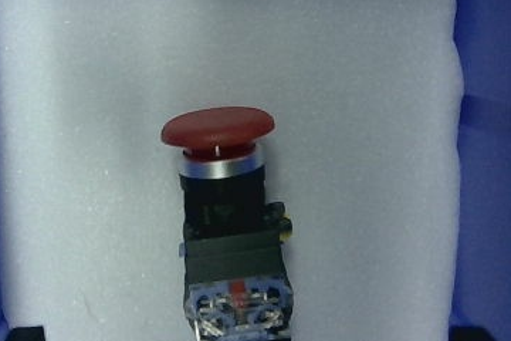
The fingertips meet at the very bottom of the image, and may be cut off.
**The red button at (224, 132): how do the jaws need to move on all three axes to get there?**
left: 6 millimetres / up: 42 millimetres / forward: 54 millimetres

